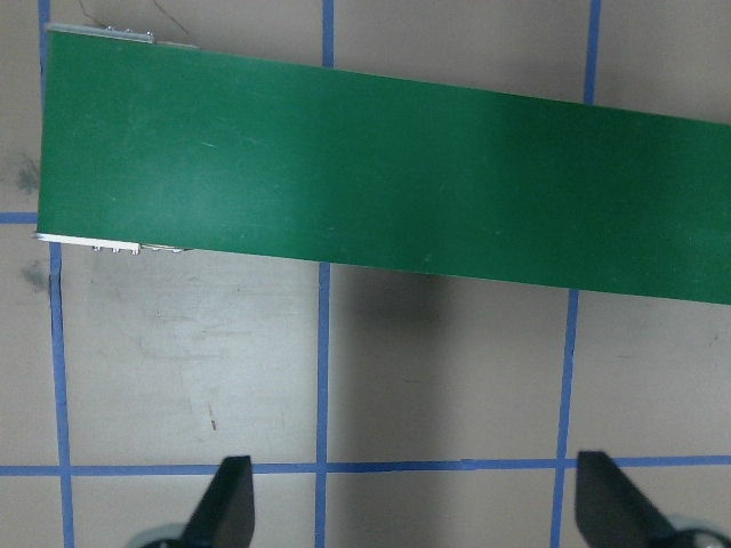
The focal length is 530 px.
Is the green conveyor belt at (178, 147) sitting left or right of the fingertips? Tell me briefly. Left!
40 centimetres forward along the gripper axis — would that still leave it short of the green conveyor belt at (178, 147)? no
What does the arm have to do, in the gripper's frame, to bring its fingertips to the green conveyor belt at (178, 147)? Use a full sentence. Move the gripper 15.8 centimetres left, 12.9 centimetres up and 26.0 centimetres forward.
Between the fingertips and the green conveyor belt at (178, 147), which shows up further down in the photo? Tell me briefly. In the photo, the fingertips appear further down.
